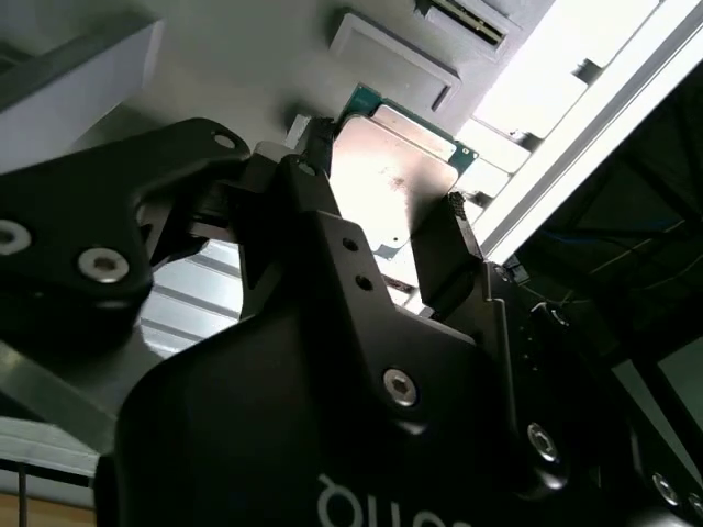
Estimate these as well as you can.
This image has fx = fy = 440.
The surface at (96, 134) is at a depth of 0.219 metres.
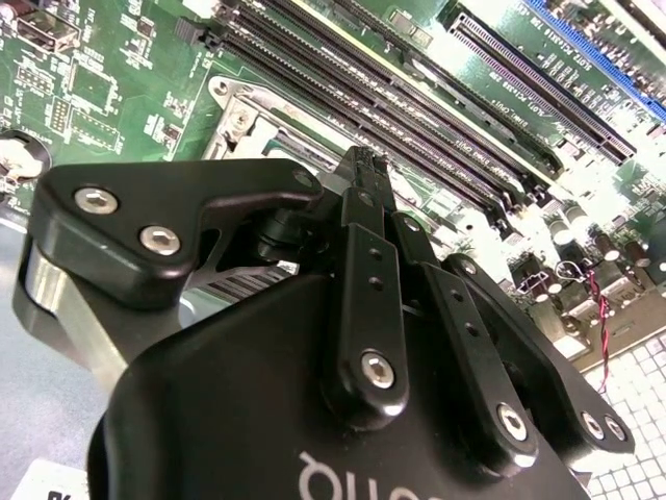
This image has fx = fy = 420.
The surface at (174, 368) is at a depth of 0.059 metres.
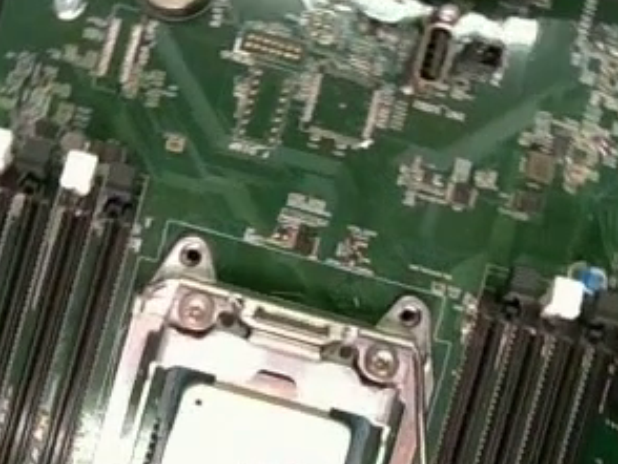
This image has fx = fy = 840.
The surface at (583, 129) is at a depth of 0.218 metres.
